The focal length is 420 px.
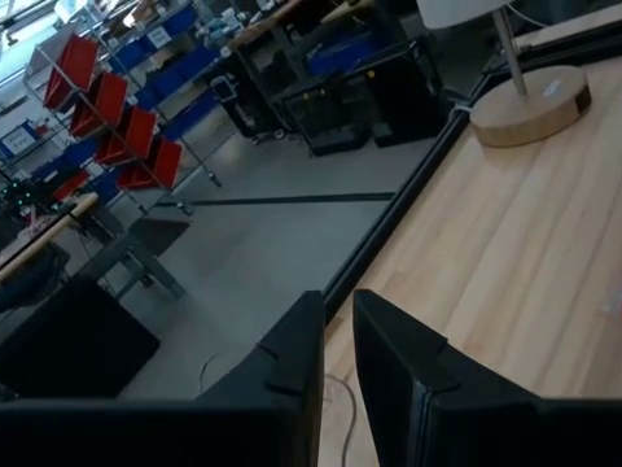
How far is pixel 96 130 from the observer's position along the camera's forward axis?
3.340 meters

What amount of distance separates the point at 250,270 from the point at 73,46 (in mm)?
2154

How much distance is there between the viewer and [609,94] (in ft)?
1.721

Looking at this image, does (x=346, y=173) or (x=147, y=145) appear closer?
(x=346, y=173)

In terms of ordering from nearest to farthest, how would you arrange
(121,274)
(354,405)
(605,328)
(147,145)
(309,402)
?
(309,402)
(605,328)
(354,405)
(121,274)
(147,145)

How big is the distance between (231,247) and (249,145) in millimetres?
1949

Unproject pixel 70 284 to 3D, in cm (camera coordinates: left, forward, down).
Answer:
(122.3, 207.2, 26.1)

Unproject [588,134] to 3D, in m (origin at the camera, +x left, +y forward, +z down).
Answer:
(-0.317, 0.489, -0.113)

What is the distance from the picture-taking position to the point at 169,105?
4207 mm

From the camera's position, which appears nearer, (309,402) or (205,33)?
(309,402)

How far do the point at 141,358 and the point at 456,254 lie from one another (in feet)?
7.300

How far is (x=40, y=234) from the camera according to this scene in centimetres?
217.7

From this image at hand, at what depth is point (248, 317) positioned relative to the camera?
2.105m

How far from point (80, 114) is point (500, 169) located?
361.6cm

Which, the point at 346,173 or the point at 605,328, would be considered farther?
the point at 346,173

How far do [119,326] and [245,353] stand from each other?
2.561 ft

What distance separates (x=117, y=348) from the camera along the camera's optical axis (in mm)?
2179

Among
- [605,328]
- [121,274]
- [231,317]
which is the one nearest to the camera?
[605,328]

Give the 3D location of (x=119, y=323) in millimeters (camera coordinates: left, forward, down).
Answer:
(1018, 2182, 480)

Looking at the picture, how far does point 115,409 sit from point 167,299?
2894 millimetres

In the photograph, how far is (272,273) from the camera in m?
2.303

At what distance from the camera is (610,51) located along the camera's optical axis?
0.577 m

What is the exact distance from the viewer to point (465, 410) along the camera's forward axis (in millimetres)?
50
